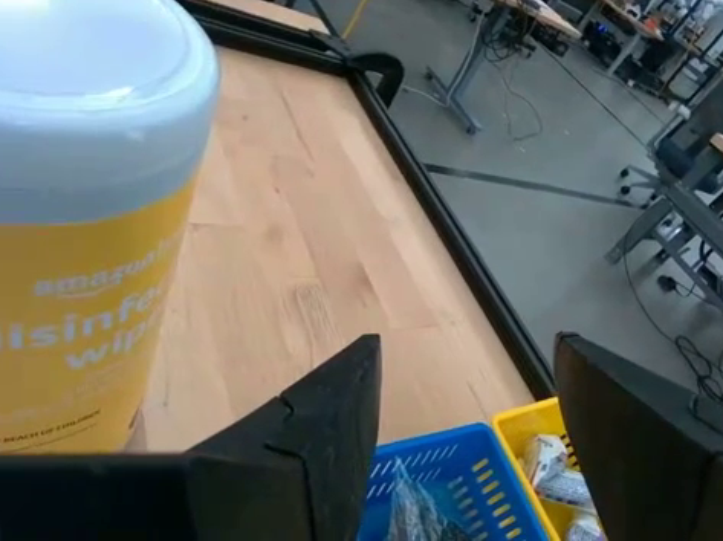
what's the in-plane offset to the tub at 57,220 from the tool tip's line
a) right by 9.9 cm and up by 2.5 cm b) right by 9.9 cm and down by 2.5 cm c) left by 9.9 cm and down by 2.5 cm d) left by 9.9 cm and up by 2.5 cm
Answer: d) left by 9.9 cm and up by 2.5 cm
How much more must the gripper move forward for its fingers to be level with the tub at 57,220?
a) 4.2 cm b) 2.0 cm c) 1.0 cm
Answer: b) 2.0 cm
